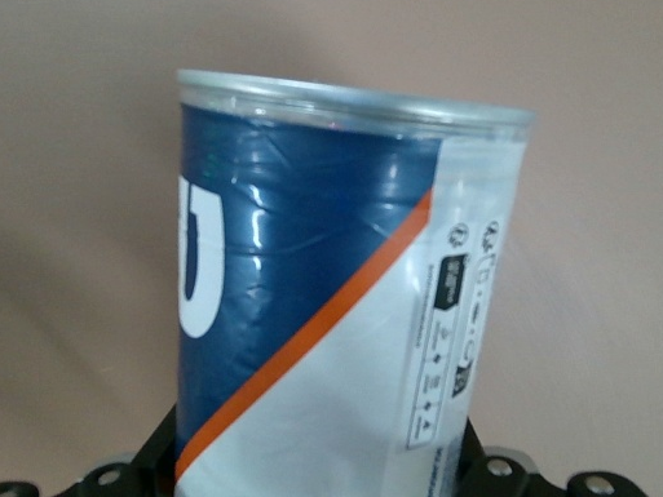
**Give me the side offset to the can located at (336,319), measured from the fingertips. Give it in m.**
Right: 0.007m

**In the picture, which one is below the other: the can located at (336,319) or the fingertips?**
The fingertips

